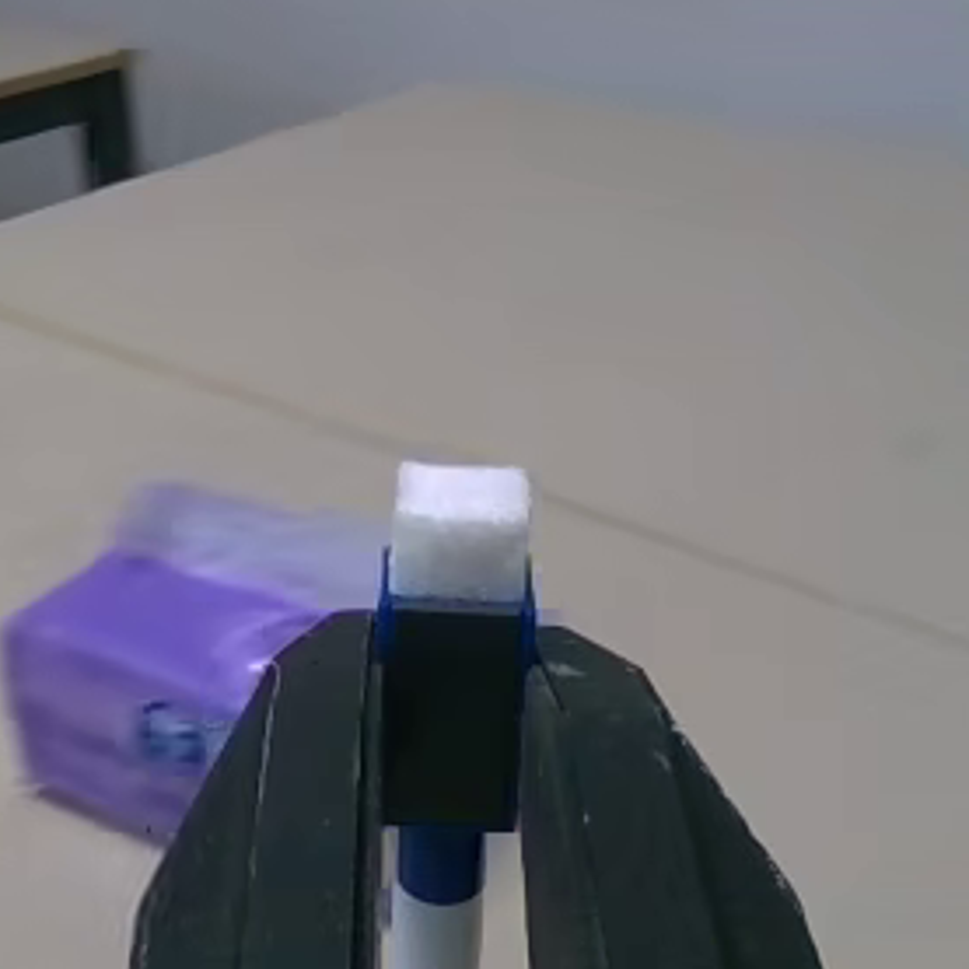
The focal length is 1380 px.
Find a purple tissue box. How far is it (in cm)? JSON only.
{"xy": [134, 666], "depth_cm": 37.9}
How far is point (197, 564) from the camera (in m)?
0.41
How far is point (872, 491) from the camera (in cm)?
57.5
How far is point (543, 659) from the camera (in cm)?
11.5
